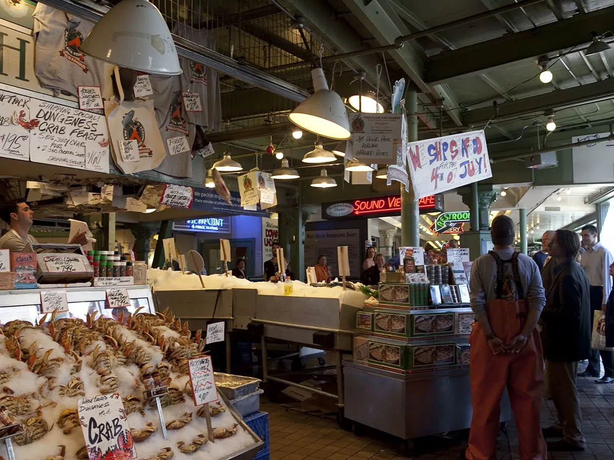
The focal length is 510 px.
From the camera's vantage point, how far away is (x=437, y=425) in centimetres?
446

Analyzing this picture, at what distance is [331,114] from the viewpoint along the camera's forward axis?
13.3 feet

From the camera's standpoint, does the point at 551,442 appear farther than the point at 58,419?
Yes

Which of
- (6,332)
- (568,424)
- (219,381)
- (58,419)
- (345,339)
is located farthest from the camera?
(345,339)

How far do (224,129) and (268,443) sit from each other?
8.10 metres

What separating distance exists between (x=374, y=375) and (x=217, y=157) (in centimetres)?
936

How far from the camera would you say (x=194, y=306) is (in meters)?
6.98

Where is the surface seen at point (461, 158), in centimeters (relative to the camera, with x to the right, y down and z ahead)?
(176, -82, 577)

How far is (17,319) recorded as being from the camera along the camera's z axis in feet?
9.12

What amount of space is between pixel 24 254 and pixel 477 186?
11.6 m

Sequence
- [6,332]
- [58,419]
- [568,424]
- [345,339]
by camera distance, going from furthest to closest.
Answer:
[345,339], [568,424], [6,332], [58,419]

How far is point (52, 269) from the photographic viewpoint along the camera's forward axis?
3.29m

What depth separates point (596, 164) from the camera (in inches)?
469

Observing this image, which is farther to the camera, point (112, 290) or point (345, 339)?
point (345, 339)

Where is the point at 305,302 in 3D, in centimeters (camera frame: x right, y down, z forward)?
(-2, 80, 562)

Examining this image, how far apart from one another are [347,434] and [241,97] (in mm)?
6357

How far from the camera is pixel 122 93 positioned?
4.82 metres

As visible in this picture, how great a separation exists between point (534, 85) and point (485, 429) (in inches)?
301

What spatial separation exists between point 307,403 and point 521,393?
2.92 meters

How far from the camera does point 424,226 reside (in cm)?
2412

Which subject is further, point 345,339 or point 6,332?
point 345,339

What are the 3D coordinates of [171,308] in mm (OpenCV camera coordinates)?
(-1914, 1113, 7256)

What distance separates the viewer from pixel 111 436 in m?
2.02
